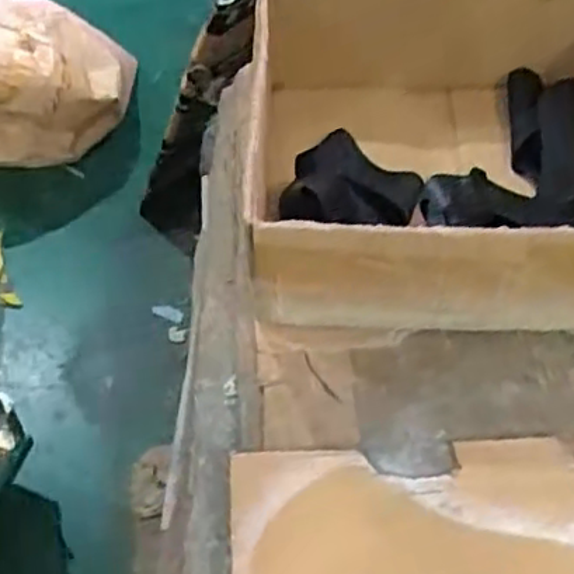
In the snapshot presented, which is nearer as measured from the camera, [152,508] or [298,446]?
[298,446]

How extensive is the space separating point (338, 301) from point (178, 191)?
1006mm

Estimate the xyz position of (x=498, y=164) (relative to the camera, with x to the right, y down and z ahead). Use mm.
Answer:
(190, -110, 741)

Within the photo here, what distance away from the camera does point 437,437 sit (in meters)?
0.63

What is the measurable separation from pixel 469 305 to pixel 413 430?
0.10 metres

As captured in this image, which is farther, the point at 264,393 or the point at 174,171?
the point at 174,171

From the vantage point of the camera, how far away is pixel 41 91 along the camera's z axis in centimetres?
150.7

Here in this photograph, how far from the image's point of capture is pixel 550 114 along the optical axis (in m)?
0.75

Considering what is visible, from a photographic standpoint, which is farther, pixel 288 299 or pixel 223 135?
pixel 223 135

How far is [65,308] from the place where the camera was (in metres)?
1.57

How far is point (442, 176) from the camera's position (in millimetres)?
730

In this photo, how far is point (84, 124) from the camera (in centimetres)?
169.3

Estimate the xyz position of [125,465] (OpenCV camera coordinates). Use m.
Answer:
(-0.282, 0.310, 1.430)

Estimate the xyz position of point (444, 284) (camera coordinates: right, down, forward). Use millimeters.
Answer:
(115, -2, 605)

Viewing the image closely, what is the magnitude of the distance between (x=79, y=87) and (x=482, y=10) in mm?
1028

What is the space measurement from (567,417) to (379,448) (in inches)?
5.85

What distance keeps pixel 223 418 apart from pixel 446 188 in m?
0.28

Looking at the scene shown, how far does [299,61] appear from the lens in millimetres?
759

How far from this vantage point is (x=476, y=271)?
59.0cm

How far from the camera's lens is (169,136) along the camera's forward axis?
145.8cm

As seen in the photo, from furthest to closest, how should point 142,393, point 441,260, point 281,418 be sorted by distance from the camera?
point 142,393 → point 281,418 → point 441,260

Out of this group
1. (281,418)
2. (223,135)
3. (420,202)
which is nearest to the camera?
(281,418)

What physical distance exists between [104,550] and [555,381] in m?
0.94
